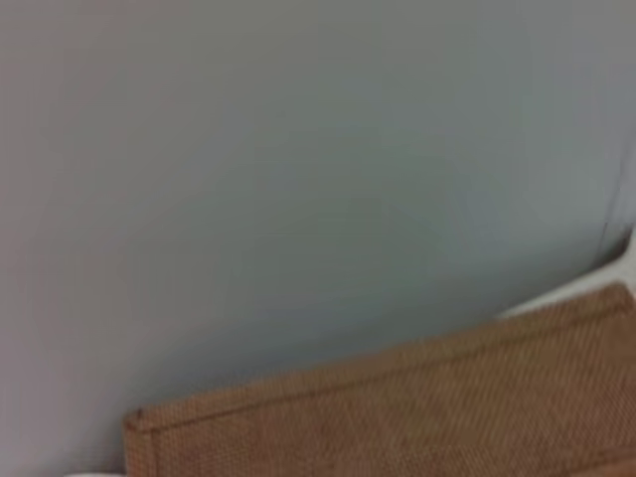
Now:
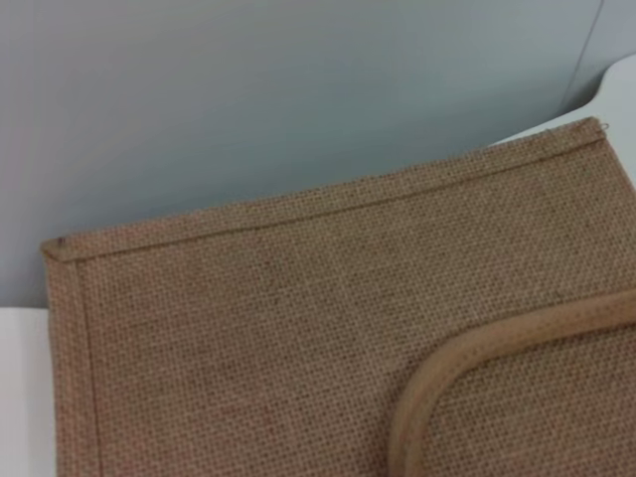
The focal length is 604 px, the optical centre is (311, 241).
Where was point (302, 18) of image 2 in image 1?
[349, 205]
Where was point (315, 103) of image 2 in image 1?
[363, 271]
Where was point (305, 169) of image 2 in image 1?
[357, 328]
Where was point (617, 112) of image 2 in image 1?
out of view
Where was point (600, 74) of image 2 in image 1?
[630, 227]
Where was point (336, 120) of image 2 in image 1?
[383, 284]
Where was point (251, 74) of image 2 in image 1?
[307, 251]
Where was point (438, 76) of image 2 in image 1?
[474, 240]
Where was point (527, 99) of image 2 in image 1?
[561, 254]
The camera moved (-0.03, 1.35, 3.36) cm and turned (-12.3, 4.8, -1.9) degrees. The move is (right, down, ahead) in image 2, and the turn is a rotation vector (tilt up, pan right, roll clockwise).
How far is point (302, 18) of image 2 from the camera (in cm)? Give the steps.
In image 1: (349, 205)
Lens distortion: small
With the camera's turn undone = (349, 205) rotated by (12.3, -4.8, 1.9) degrees = (302, 72)
Shift in y = 72 - 18 = 54 px
Pixels from centre = 72 - 241 = -169 px
Depth = (focal length · move down - pixels from centre · move ahead) / shift = (604 · 1.35 - (-169) · 3.36) / 54 = (815.4 - (-567.84)) / 54 = 1383.24 / 54 = 25.6 cm
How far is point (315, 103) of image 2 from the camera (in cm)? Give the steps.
In image 1: (363, 271)
Lens distortion: small
With the camera's turn undone = (363, 271) rotated by (12.3, -4.8, 1.9) degrees = (314, 141)
Shift in y = 141 - 103 = 38 px
Pixels from centre = 141 - 241 = -100 px
Depth = (focal length · move down - pixels from centre · move ahead) / shift = (604 · 1.35 - (-100) · 3.36) / 38 = (815.4 - (-336)) / 38 = 1151.4 / 38 = 30.3 cm
